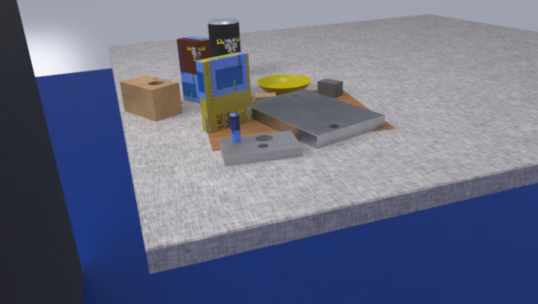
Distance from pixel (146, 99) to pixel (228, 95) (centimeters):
15.3 cm
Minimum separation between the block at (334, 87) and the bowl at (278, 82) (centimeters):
1.6 cm
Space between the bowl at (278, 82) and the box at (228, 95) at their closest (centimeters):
11.0 cm
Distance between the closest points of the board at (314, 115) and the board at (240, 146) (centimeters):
0.6 cm
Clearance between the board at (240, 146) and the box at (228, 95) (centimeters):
6.1 cm
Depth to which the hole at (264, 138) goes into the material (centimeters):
0.8 cm
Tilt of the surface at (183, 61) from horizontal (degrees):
90°
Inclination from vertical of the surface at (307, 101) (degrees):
90°
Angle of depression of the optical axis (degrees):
23°
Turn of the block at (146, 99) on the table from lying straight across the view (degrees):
43°
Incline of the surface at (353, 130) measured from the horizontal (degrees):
90°
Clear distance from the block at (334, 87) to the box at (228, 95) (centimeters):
17.4 cm
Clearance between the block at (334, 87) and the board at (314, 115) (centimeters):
3.6 cm
